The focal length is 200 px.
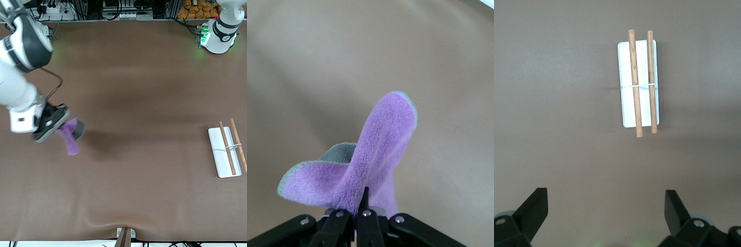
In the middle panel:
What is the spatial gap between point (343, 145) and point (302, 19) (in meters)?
0.429

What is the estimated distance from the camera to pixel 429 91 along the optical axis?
0.442 metres

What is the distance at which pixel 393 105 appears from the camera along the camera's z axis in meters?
0.174

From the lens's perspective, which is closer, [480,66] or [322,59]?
[480,66]

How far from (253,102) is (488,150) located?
558 mm

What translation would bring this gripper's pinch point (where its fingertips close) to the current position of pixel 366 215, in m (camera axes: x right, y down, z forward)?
(0.007, -0.007, -0.049)

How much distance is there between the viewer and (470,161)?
41.7 centimetres

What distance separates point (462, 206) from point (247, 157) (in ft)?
1.652

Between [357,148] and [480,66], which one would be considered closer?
[357,148]

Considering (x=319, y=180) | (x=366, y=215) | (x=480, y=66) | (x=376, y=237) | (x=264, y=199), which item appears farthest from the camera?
(x=264, y=199)

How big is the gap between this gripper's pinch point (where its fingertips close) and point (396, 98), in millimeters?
90

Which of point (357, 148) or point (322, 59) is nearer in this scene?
point (357, 148)

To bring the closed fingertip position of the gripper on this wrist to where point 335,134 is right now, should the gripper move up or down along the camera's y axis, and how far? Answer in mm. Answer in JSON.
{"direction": "up", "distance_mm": 35}

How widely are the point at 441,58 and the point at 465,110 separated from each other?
126 millimetres

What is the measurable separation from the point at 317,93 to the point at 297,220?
15.61 inches

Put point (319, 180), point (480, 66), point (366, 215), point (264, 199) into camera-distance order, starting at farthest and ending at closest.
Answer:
point (264, 199)
point (480, 66)
point (319, 180)
point (366, 215)

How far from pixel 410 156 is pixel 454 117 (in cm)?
12.9

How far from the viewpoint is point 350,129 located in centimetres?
45.7

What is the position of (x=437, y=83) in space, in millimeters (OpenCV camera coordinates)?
(148, -89, 441)

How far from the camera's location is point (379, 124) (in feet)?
0.538

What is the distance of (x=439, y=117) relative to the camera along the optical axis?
1.425 feet

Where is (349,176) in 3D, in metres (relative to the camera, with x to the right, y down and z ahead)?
(-0.015, 0.038, 0.142)

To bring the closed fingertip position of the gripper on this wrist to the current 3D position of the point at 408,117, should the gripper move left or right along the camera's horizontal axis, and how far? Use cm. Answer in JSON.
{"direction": "right", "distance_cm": 4.2}

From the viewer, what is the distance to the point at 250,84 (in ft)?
1.642

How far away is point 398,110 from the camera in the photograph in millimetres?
173

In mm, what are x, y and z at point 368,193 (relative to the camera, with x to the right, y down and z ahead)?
(-2, 52, 146)

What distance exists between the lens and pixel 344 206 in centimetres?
12.9
